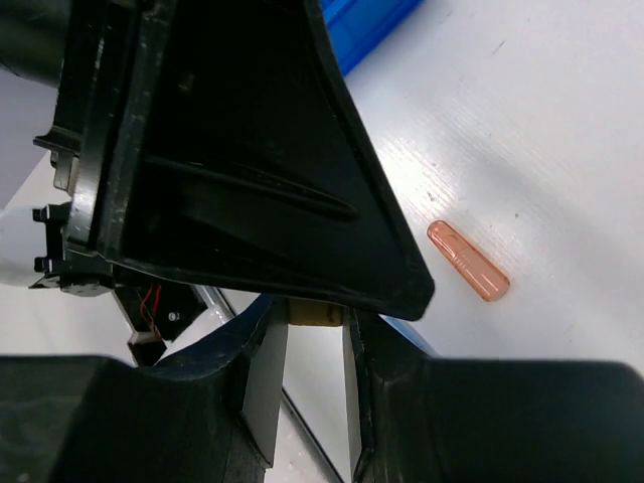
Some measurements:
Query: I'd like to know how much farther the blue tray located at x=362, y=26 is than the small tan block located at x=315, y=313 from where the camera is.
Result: 9.8 inches.
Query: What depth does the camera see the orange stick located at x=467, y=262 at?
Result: 13.4 inches.
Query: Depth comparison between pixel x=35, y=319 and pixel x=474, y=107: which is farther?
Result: Pixel x=35, y=319.
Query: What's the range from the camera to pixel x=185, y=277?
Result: 3.5 inches.
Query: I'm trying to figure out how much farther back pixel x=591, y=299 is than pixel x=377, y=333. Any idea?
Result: 8.5 inches.
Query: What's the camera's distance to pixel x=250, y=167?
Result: 3.6 inches.
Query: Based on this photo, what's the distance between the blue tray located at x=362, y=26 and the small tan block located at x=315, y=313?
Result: 13.5 inches.
